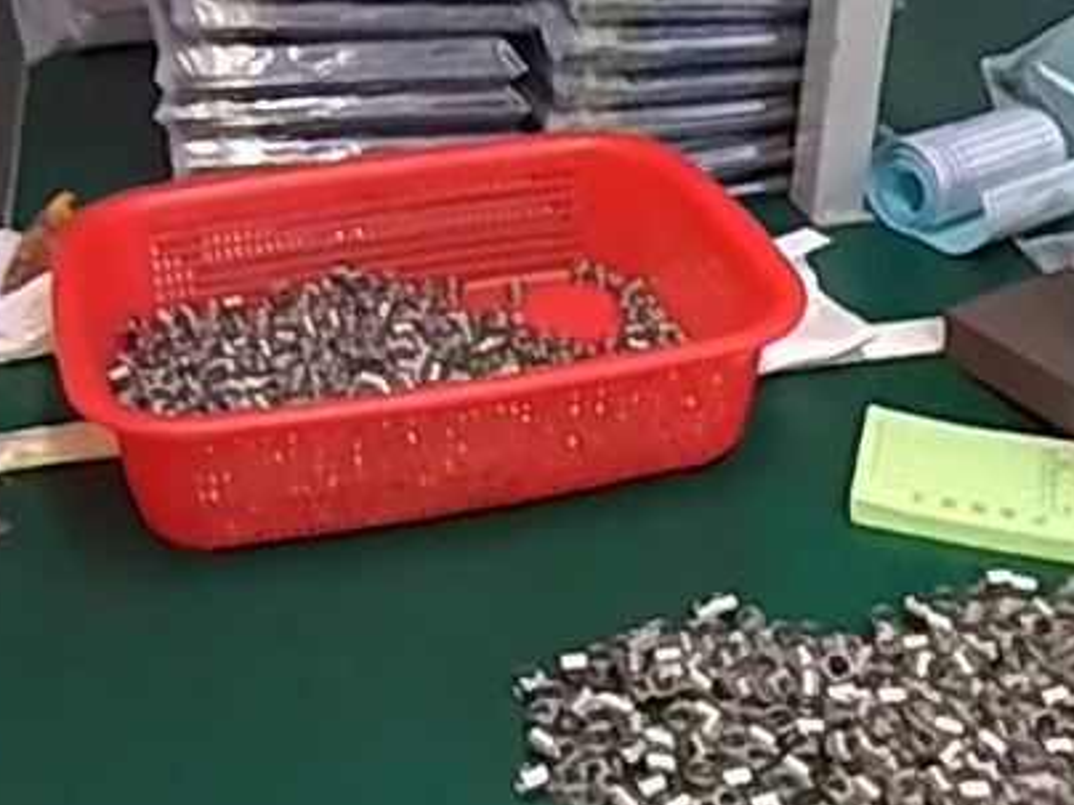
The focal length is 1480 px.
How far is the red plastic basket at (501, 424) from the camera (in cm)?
62.3
